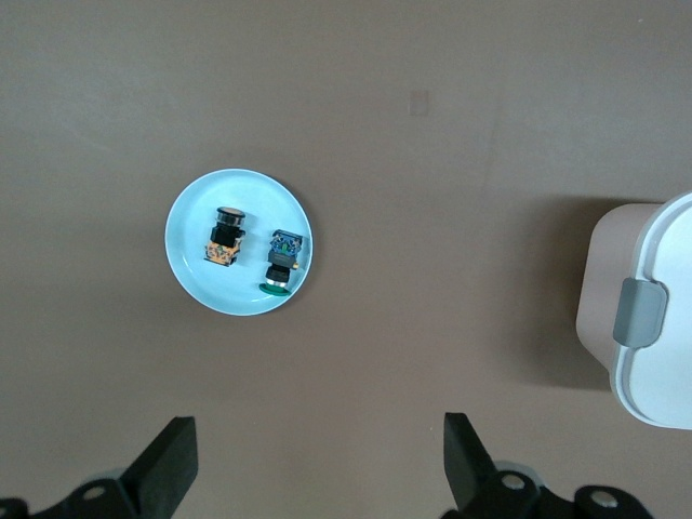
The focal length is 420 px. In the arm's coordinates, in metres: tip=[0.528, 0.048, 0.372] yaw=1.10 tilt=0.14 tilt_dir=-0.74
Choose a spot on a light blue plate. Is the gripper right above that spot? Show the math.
Light blue plate: pixel (229, 289)
Where the gripper would land: (351, 247)
Gap right in the picture ~ -0.160 m
Gap up in the picture ~ -0.051 m
Picture right, in the arm's axes = (cos(yaw), sin(yaw)) = (cos(1.10), sin(1.10)) = (0.454, 0.891)
Picture up, in the arm's axes = (-sin(yaw), cos(yaw)) = (-0.891, 0.454)
Move = gap right * picture right + gap up * picture up = -0.160 * (0.454, 0.891) + (-0.051) * (-0.891, 0.454) = (-0.027, -0.166) m
Target = tip + move = (0.528, 0.048) + (-0.027, -0.166) = (0.501, -0.118) m
Distance to move = sqrt((-0.027)**2 + (-0.166)**2) = 0.168 m
Lined up (within 0.02 m)? 0.168 >= 0.02, so no
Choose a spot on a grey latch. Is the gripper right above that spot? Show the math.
Grey latch: pixel (642, 297)
Where the gripper would land: (351, 247)
Gap right in the picture ~ 0.271 m
Gap up in the picture ~ -0.023 m
Picture right, in the arm's axes = (cos(yaw), sin(yaw)) = (cos(1.10), sin(1.10)) = (0.454, 0.891)
Picture up, in the arm's axes = (-sin(yaw), cos(yaw)) = (-0.891, 0.454)
Move = gap right * picture right + gap up * picture up = 0.271 * (0.454, 0.891) + (-0.023) * (-0.891, 0.454) = (0.144, 0.231) m
Target = tip + move = (0.528, 0.048) + (0.144, 0.231) = (0.672, 0.279) m
Distance to move = sqrt(0.144**2 + 0.231**2) = 0.272 m
Lined up (within 0.02 m)? 0.272 >= 0.02, so no
